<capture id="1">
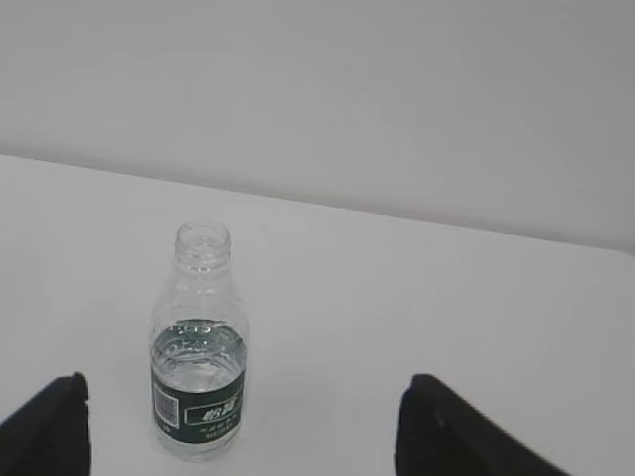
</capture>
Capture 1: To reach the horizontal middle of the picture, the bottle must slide right.
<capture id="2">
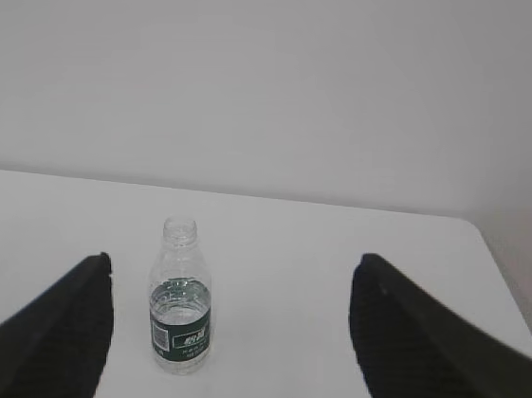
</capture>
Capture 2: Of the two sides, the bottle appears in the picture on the left.
